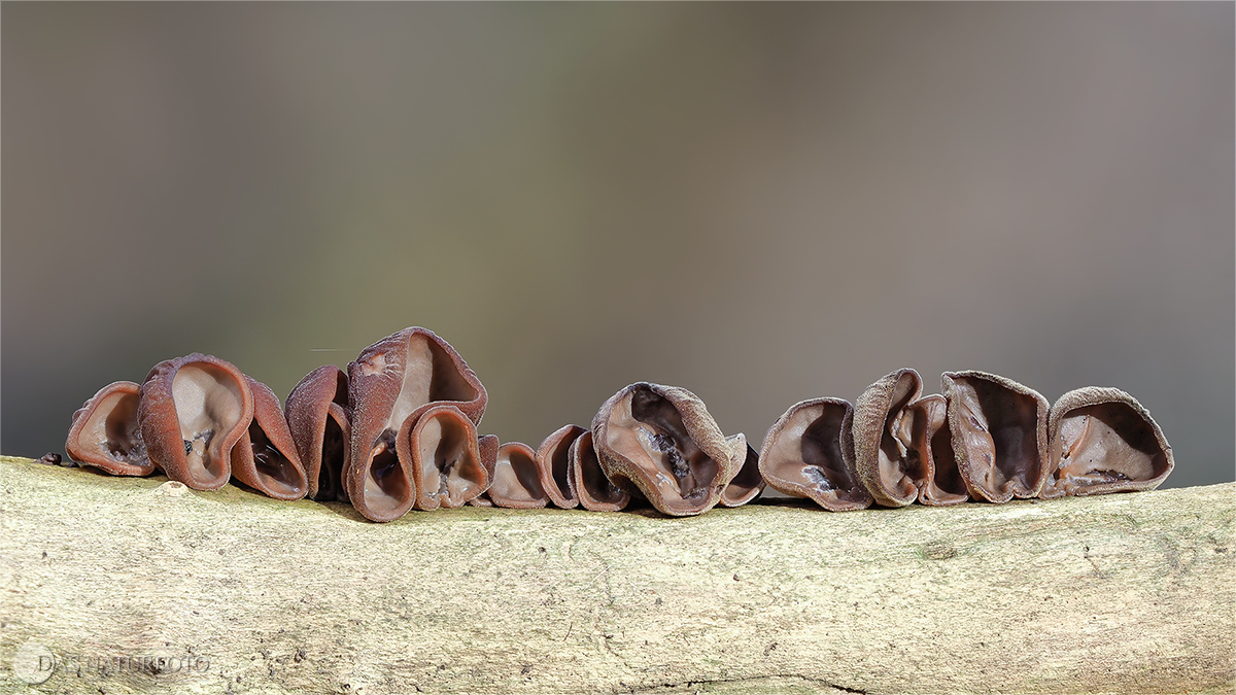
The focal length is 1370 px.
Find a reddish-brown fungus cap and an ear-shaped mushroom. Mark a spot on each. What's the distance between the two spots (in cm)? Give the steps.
Reddish-brown fungus cap: at (663, 448), depth ≈ 28.1 cm
Ear-shaped mushroom: at (398, 410), depth ≈ 27.8 cm
Difference in the image plane ≈ 5.5 cm
Depth difference = 28.1 - 27.8 = 0.3 cm
Total distance = sqrt(difference in the image plane^2 + depth difference^2) = sqrt(5.5^2 + 0.3^2) = 5.5 cm
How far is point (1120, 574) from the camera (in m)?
0.253
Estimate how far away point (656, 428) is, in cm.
28.2
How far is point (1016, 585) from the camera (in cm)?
25.4
